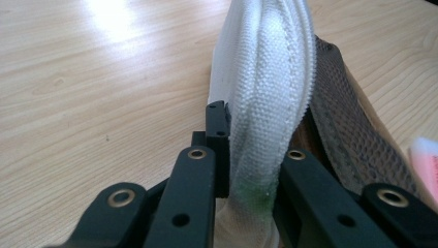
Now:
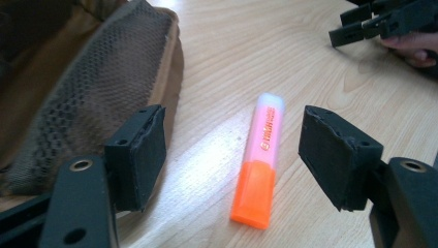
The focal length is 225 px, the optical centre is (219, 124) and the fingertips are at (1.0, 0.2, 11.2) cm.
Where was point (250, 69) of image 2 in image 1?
[387, 105]
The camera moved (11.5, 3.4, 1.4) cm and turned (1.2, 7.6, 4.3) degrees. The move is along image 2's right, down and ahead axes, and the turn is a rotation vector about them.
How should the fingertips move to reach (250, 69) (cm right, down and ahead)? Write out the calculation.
Match in image 1: (387, 105)
Lens distortion: small
Corrected for the turn = (387, 105) rotated by (-1.2, -7.6, -4.3) degrees = (343, 101)
Shift in x = 343 - 250 = 93 px
Pixels from centre = 343 - 219 = 124 px
Depth = (focal length · move right - pixels from centre · move ahead) / shift = (225 · 11.5 - 124 · 1.4) / 93 = (2587.5 - 173.6) / 93 = 2413.9 / 93 = 26.0 cm
Right of the camera = (x - centre x) · depth / focal length = (250 - 219) · 26.0 / 225 = 3.6 cm
Down from the camera = (y - centre y) · depth / focal length = (69 - 124) · 26.0 / 225 = -6.4 cm
From the fingertips = (right, down, depth) - fingertips = (3.6, -6.4, 26.0) - (1.0, 0.2, 11.2) = (2.6, -6.6, 14.8) cm
Between the fingers? no
